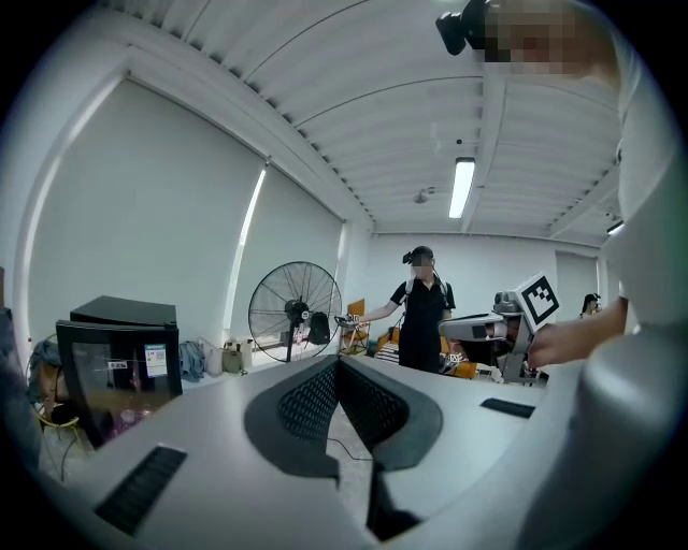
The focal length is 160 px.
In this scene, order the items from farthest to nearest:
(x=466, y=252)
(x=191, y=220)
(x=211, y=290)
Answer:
(x=466, y=252) > (x=211, y=290) > (x=191, y=220)

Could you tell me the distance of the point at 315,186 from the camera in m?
2.048

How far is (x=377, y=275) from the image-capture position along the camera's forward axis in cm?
344.8

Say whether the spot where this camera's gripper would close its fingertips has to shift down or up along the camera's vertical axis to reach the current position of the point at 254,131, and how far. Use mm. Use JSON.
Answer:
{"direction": "up", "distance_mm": 1420}

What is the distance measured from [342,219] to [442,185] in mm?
1727

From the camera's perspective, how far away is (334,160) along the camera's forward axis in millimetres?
1867

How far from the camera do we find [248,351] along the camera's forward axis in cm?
132.6

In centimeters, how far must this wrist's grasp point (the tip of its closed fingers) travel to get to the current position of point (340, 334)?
276.6

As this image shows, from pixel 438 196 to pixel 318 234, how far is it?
1.958m

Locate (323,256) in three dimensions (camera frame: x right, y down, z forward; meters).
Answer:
(-0.256, -0.266, 2.470)

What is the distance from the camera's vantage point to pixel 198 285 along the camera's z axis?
1.097 meters

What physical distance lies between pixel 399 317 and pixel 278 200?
9.567ft

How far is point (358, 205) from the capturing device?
2792 mm

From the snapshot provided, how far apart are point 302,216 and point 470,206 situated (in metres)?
2.404

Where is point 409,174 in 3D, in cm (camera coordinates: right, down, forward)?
(92.9, -133.0, 188.5)

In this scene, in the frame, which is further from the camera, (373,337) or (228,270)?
(373,337)

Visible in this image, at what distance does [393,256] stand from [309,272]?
101.94 inches

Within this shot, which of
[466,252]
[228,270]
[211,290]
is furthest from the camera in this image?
[466,252]

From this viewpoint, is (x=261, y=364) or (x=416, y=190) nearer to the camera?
(x=261, y=364)

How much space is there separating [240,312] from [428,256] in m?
1.756

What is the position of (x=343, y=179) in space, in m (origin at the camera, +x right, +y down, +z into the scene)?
(0.058, -1.421, 2.261)

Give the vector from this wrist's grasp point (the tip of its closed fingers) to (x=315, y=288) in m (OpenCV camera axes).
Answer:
(-0.203, 0.068, 1.189)

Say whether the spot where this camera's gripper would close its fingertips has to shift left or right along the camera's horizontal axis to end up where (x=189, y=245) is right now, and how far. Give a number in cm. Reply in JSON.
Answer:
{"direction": "left", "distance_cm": 119.3}

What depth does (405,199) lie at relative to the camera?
2475mm

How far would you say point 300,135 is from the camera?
147.2cm

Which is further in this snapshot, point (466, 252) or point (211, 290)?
point (466, 252)

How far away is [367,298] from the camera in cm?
345.4
